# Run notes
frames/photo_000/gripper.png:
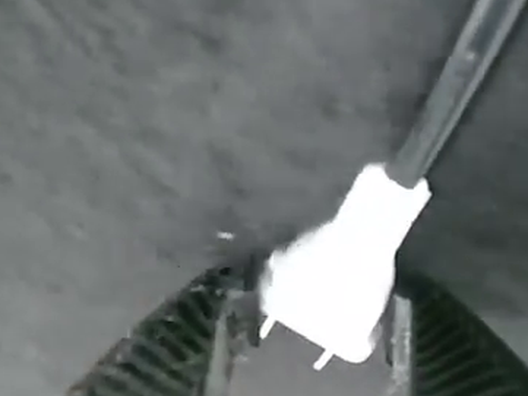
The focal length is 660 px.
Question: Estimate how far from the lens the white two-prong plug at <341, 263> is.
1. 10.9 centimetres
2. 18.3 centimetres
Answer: 1

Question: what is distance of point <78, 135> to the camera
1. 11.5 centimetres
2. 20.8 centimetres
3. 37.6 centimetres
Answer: 1

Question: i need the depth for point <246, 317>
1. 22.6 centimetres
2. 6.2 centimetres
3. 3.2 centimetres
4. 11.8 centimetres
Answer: 4

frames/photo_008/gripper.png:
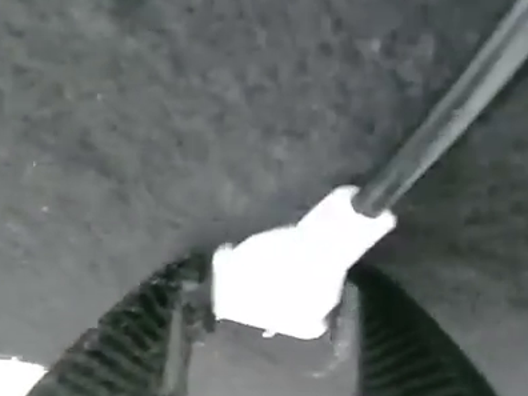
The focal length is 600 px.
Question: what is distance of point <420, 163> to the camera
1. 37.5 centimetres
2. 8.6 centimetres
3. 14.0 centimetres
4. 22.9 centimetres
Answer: 2

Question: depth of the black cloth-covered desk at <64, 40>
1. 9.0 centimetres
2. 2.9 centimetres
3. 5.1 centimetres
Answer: 1

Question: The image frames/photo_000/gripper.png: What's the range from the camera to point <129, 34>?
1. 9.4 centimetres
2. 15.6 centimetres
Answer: 1

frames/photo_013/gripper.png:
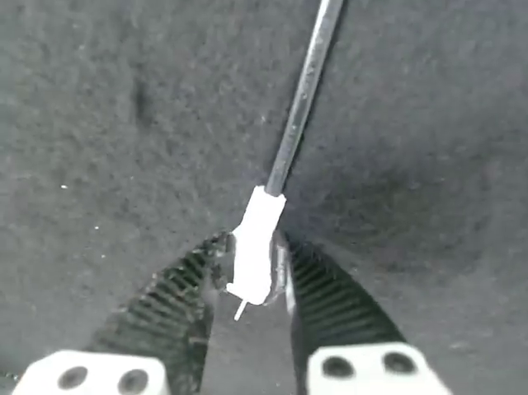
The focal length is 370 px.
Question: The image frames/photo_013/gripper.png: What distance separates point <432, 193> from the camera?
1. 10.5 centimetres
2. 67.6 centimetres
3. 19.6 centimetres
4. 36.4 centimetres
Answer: 1

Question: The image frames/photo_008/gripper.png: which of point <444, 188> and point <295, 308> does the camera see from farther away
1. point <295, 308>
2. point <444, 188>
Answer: 1

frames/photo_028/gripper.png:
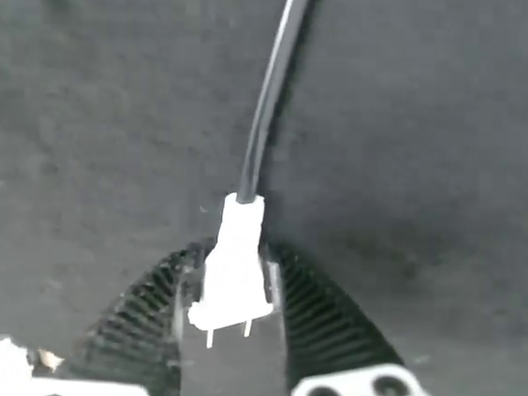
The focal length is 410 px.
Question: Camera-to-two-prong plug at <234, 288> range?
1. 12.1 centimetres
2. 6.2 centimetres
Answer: 1

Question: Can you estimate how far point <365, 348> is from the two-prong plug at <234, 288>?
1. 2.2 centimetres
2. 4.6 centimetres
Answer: 2

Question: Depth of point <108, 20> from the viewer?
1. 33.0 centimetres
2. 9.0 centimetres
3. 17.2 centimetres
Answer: 2

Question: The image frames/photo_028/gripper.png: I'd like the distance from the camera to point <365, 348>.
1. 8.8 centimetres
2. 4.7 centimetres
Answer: 1

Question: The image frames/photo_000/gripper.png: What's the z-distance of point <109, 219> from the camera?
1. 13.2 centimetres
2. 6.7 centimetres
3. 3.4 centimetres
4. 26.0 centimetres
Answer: 1

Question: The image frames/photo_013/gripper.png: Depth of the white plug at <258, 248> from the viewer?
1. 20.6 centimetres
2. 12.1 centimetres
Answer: 2

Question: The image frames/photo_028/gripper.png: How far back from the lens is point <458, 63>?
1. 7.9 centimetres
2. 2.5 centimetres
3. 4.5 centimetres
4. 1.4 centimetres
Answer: 1

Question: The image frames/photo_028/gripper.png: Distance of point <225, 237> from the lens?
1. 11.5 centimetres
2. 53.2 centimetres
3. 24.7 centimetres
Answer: 1

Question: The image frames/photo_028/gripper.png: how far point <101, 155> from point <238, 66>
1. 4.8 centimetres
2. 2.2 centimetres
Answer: 1

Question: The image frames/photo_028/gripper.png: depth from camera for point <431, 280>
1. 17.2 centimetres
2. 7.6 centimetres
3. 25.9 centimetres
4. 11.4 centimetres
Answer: 4

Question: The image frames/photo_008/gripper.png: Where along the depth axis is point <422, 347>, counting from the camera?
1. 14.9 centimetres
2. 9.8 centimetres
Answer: 2

